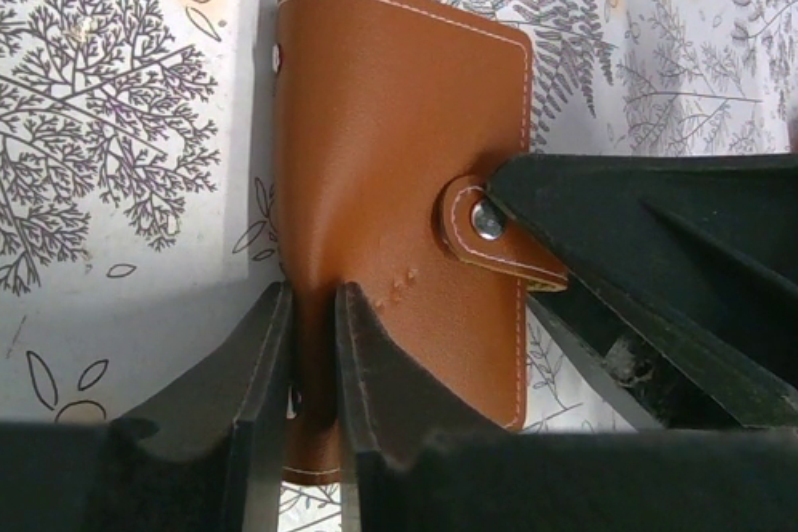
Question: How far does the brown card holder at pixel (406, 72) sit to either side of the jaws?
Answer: right 2.1 cm

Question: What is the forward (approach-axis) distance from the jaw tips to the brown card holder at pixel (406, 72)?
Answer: 4.3 cm

